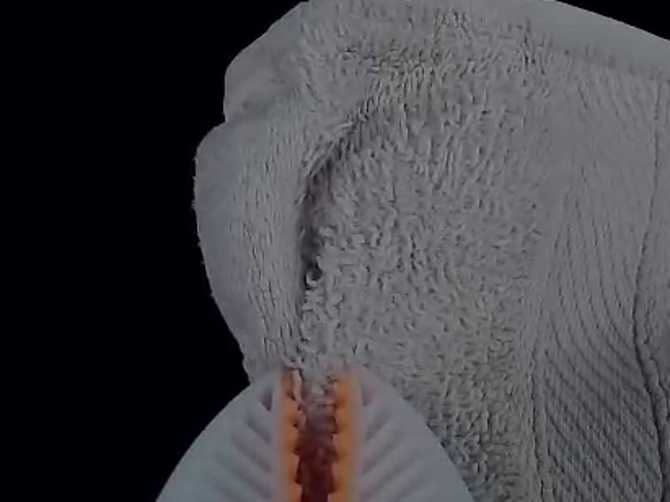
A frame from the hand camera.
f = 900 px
Find the distance between the point at (563, 287) and the camera.

~158 mm

Could you tell me how far apart the point at (634, 279) and the point at (561, 380) really are?

~23 mm

Estimate the distance between the camera and the point at (634, 279).

~159 mm

Where along the depth axis is the point at (561, 380), counting from the camera?

~156 mm

Is the gap between the camera and the point at (542, 468) smaller than 200 mm?

yes

Is the point at (608, 281) at less than 86 mm from the camera?

no

Looking at this photo, what's the depth of the point at (571, 488)?

~153 mm

Can you tell how far the point at (610, 225) is from the camera?

~160 mm

